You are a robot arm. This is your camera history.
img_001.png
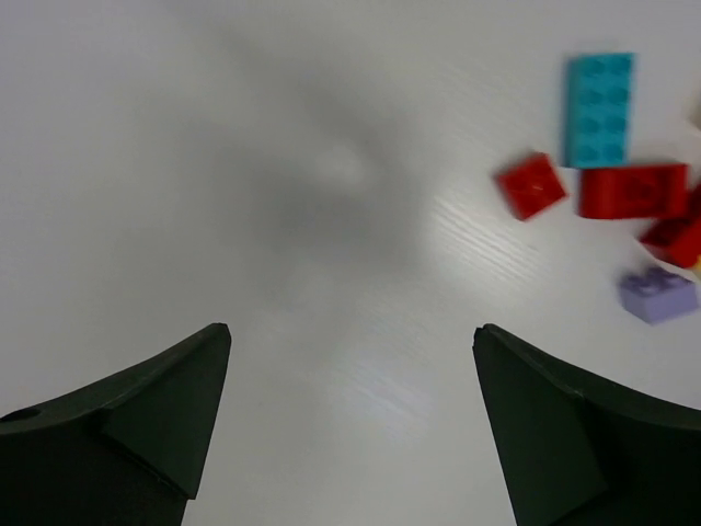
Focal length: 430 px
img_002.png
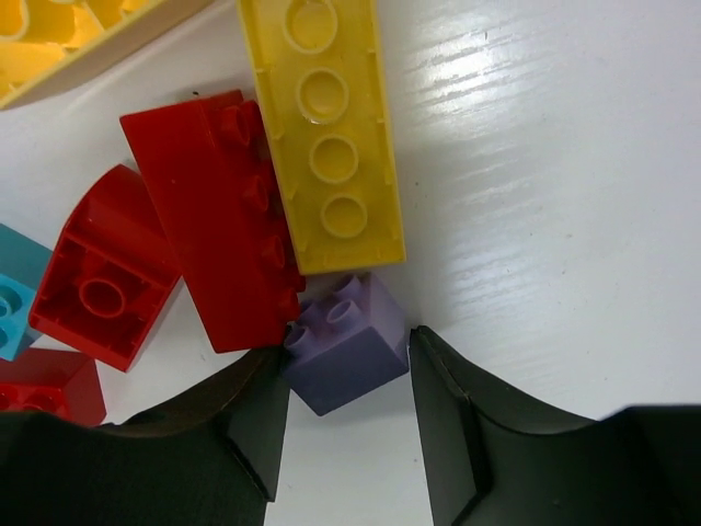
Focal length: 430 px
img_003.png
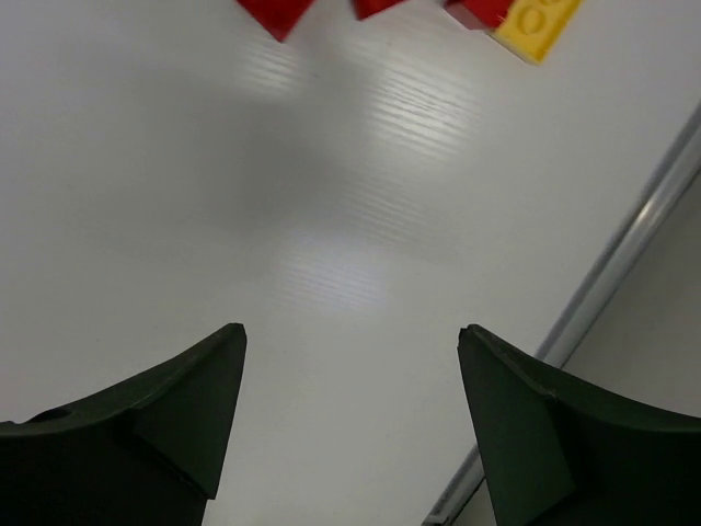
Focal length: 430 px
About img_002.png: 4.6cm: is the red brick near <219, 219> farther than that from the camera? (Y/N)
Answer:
Y
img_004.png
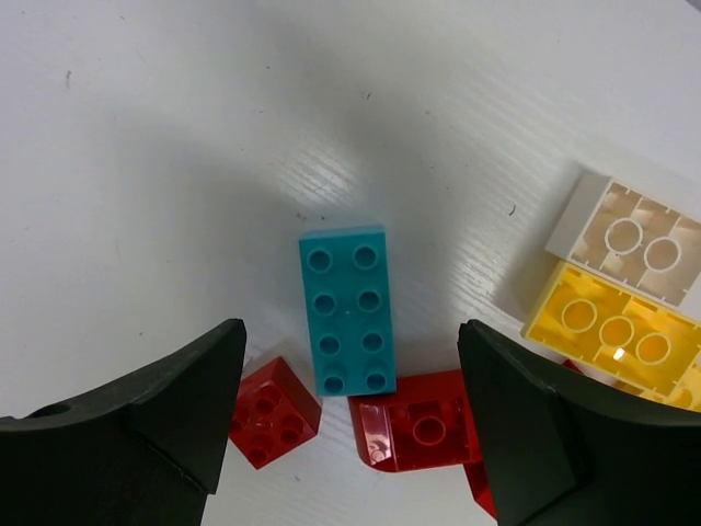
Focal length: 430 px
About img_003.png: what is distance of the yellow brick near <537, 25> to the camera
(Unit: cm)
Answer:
Looks like 22.1cm.
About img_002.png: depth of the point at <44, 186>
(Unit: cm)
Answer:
About 12.8cm from the camera.
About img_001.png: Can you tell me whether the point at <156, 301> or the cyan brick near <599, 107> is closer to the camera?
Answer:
It's the cyan brick near <599, 107>.
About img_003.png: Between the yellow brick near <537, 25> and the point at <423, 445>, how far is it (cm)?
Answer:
~32.3cm
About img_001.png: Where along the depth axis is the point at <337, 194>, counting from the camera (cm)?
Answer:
Estimated at 28.6cm.
